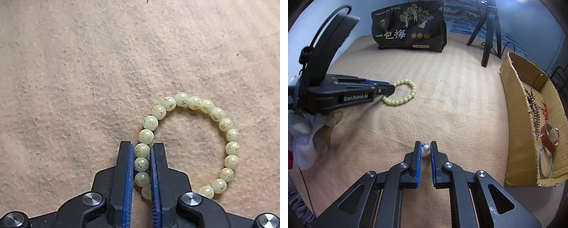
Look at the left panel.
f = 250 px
Is distance camera to pixel (242, 127) smaller than 7 cm?
=> no
Next: pixel (159, 218) or pixel (125, 3), which is closer to the camera? Tell me briefly.
=> Pixel (159, 218) is closer to the camera.
Please tell me the depth of pixel (85, 10) as seen from the camera. Roughly is fine. Tell me briefly.
=> Estimated at 16 cm.
Estimate how far from the lens pixel (194, 37) is. Roughly is fine. Tell me briefly.
=> 16 cm.
